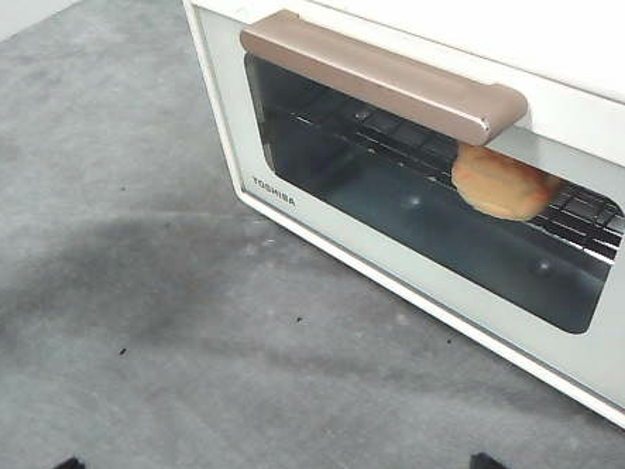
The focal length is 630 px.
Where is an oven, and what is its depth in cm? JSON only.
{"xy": [567, 256], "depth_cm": 39.8}
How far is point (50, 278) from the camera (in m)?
0.493
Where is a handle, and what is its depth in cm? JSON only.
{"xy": [470, 110], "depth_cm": 23.1}
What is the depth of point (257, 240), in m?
0.482
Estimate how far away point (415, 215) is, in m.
0.440
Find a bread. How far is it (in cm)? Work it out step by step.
Pixel: (498, 185)
Edges: (453, 167), (544, 204)
Apparent span = sqrt((544 - 453)^2 + (204 - 167)^2) = 98 px
Physical span: about 4.7 cm
Distance = focal length * physical span / apparent span = 630 * 4.7 / 98 = 30.2 cm
